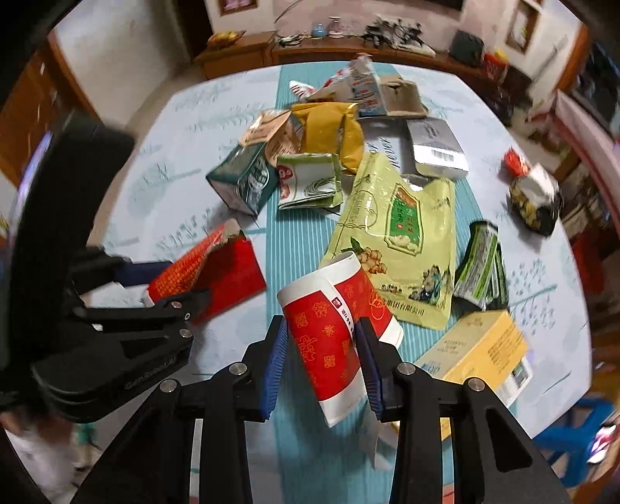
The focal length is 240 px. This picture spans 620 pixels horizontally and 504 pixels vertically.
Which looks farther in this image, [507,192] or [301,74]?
[301,74]

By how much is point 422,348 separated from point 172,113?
457mm

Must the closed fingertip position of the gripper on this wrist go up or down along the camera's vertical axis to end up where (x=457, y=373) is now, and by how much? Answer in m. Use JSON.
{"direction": "down", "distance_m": 0.022}

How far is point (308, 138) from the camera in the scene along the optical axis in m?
0.187

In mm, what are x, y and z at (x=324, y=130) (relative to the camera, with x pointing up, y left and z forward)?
(117, -3, 182)

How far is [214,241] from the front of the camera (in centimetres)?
14.6

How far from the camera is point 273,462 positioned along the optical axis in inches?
5.20

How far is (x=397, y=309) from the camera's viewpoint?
161 mm

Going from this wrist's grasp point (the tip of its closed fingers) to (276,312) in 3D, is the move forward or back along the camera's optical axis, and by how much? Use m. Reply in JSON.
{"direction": "forward", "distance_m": 0.042}

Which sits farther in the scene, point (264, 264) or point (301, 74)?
point (301, 74)

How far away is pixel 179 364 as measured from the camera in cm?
9.1

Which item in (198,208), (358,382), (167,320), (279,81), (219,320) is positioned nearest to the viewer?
(167,320)

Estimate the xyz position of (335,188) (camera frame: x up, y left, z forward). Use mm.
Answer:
(61, -12, 180)

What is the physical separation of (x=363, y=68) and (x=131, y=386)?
0.290m

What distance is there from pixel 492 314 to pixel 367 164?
148mm

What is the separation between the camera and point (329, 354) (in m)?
0.112

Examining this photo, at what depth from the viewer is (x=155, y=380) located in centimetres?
7.7

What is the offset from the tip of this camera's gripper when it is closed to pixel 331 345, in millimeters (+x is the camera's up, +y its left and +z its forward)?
(-2, -5, -17)

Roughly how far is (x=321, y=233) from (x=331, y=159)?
60 mm

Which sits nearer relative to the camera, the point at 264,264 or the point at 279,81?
the point at 264,264

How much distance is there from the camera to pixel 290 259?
18.4 cm

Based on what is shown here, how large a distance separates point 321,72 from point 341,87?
164 millimetres

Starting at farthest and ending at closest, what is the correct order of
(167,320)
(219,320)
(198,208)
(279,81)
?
(279,81), (198,208), (219,320), (167,320)

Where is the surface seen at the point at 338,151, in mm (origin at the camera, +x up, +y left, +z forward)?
(97, -15, 186)

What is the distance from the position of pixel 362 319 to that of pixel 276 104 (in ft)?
0.941

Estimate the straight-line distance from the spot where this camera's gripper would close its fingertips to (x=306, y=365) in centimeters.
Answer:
2.2

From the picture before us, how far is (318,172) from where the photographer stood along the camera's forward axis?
180 millimetres
